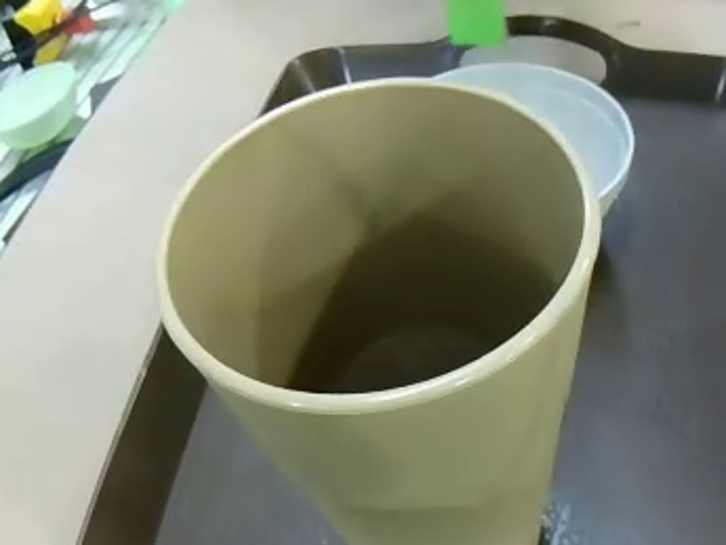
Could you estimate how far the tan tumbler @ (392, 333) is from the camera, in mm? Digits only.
231
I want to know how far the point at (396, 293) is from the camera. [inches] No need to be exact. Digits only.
9
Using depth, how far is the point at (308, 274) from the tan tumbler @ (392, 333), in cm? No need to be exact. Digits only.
4
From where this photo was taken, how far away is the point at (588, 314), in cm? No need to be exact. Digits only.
32
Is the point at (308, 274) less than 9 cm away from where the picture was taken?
no
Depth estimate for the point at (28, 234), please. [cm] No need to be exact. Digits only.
44
